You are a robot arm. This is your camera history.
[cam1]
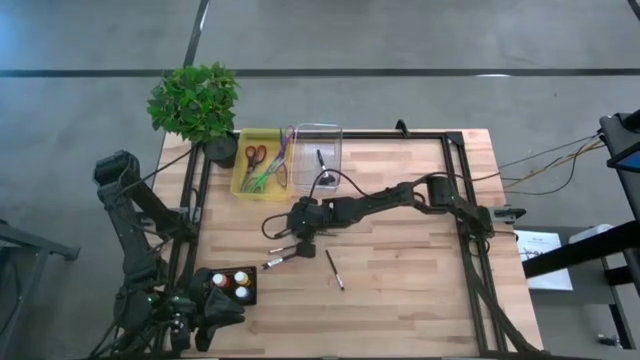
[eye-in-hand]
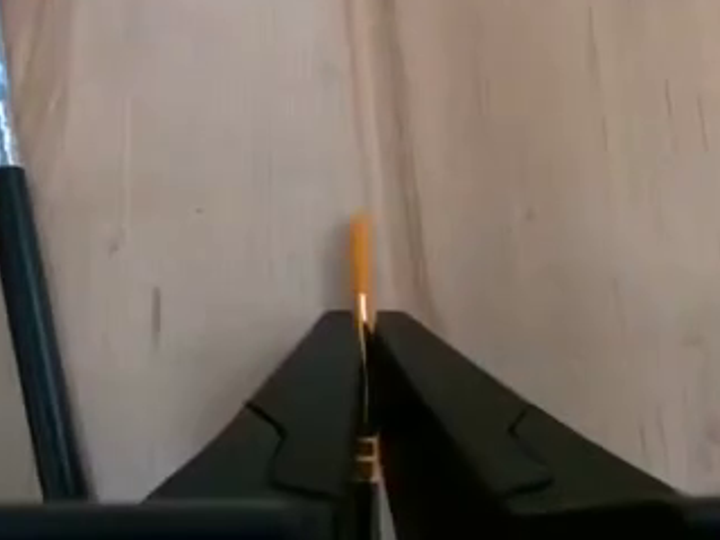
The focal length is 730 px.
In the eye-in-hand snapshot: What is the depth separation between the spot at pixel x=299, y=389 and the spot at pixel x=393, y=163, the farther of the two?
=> About 4.5 centimeters further away.
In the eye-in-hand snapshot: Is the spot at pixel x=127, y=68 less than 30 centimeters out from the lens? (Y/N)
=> Y
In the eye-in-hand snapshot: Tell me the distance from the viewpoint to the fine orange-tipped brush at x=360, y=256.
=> Roughly 12.2 centimeters from the viewpoint.
